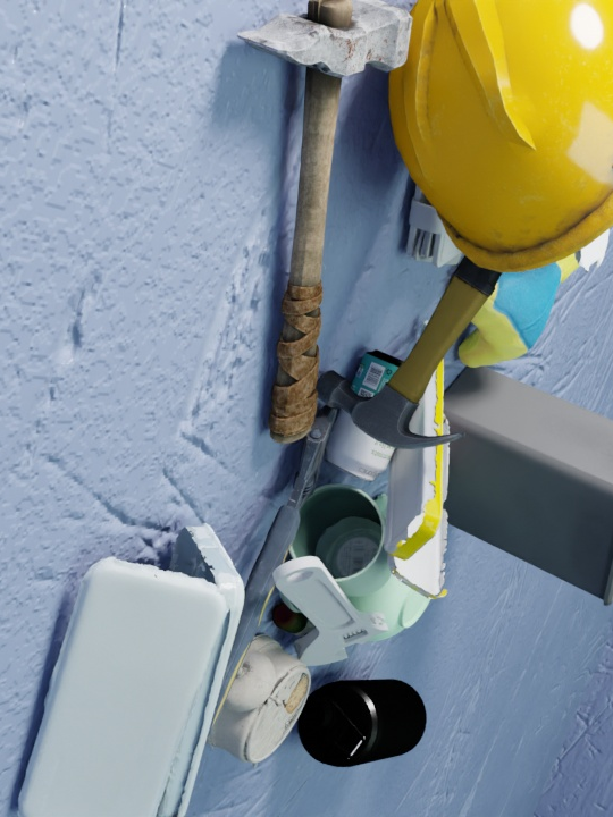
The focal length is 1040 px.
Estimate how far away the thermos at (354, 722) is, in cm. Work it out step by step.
Opposite edges: (297, 723), (427, 722)
True size parallel to the image plane ≈ 13.8 cm
Size in the image = √((427 − 297)² + (723 − 722)²) = 130 px
Distance = focal length × true size / size in the image = 1040 × 13.8 / 130 = 110.4 cm
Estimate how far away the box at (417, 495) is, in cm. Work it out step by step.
Opposite edges: (441, 364), (429, 598)
True size parallel to the image plane ≈ 19.9 cm
Size in the image = √((441 − 429)² + (598 − 364)²) = 234 px
Distance = focal length × true size / size in the image = 1040 × 19.9 / 234 = 88.4 cm
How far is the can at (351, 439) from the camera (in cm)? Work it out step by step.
Opposite edges: (395, 358), (348, 474)
True size parallel to the image plane ≈ 10.4 cm
Size in the image = √((395 − 348)² + (474 − 358)²) = 125 px
Distance = focal length × true size / size in the image = 1040 × 10.4 / 125 = 86.5 cm
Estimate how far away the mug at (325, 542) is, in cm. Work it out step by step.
Opposite edges: (348, 485), (349, 596)
True size parallel to the image plane ≈ 9.5 cm
Size in the image = √((349 − 348)² + (596 − 485)²) = 111 px
Distance = focal length × true size / size in the image = 1040 × 9.5 / 111 = 89.0 cm
